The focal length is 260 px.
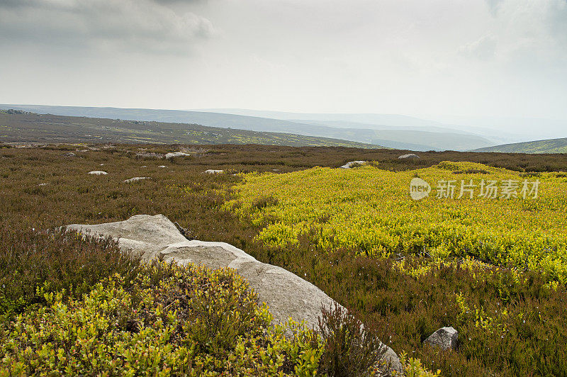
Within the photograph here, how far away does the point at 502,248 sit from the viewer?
6.14 meters

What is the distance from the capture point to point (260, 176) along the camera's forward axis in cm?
1897

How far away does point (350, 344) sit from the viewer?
2699 millimetres

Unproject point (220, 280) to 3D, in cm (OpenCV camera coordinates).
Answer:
(-101, 148, 413)

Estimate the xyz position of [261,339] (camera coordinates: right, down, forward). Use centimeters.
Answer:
(-25, 175, 300)

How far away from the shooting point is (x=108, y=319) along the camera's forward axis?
9.30 ft

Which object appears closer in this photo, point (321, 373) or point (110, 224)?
point (321, 373)

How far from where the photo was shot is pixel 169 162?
29062 mm

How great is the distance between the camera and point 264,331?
3.09 m

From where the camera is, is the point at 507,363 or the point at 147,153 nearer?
the point at 507,363

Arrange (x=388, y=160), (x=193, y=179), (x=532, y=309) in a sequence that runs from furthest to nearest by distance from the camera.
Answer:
(x=388, y=160)
(x=193, y=179)
(x=532, y=309)

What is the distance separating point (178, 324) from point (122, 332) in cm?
58

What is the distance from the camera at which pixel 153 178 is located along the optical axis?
54.9 ft

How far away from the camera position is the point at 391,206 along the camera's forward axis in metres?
9.87

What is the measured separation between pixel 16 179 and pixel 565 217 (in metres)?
26.0

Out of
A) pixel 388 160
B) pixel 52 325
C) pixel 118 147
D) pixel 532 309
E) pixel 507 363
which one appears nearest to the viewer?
pixel 52 325

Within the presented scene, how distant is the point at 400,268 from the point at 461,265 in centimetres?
131

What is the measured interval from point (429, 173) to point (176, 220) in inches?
606

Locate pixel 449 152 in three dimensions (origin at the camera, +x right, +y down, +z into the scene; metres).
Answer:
(25.45, -5.48, 39.56)

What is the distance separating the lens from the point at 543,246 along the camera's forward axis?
20.1ft

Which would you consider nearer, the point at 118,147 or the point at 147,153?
the point at 147,153

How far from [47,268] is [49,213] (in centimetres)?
753

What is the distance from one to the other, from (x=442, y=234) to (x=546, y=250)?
6.75ft
